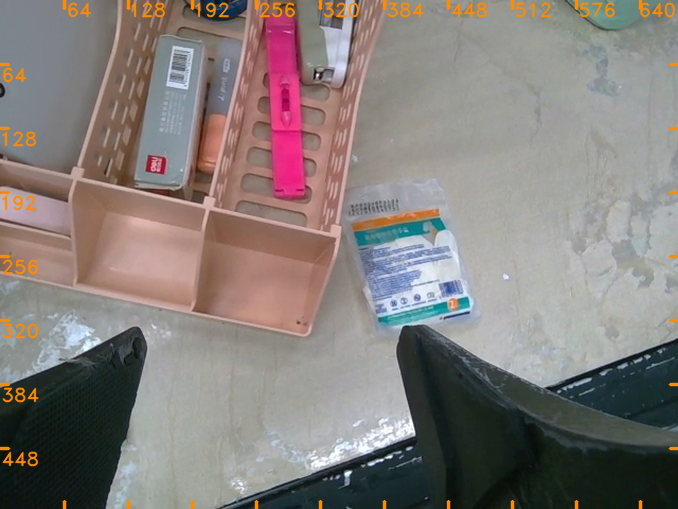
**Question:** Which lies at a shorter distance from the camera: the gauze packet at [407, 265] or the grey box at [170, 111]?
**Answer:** the grey box

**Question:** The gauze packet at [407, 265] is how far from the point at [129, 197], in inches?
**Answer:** about 8.5 inches

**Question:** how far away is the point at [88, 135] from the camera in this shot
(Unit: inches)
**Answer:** about 10.3 inches

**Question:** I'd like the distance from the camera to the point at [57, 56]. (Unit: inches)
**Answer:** about 10.5 inches

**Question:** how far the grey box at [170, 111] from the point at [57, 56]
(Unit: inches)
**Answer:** about 2.9 inches

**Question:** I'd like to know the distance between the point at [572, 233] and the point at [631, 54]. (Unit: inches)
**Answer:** about 8.3 inches

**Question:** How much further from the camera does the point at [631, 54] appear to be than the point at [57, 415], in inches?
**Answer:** about 15.4 inches

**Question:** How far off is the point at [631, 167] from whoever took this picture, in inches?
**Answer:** about 17.9 inches

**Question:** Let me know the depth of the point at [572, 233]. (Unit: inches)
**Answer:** about 16.8 inches

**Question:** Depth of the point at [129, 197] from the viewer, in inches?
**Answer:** about 10.7 inches

